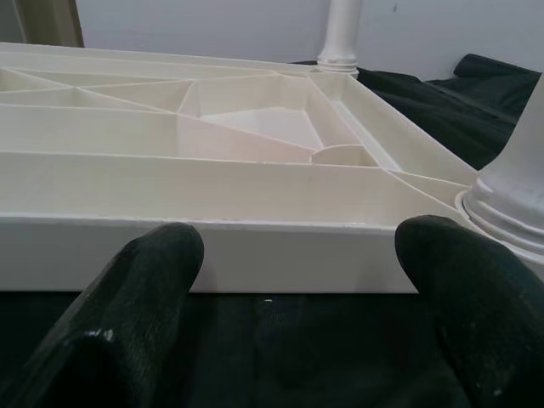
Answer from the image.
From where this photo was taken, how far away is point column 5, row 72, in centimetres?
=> 24.7 centimetres
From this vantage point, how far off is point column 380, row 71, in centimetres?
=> 52.3 centimetres
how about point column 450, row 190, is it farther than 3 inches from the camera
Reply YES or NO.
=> YES
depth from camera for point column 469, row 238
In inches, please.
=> 3.0 inches
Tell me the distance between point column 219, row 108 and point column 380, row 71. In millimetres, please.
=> 331 millimetres
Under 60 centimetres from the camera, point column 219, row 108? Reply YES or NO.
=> YES
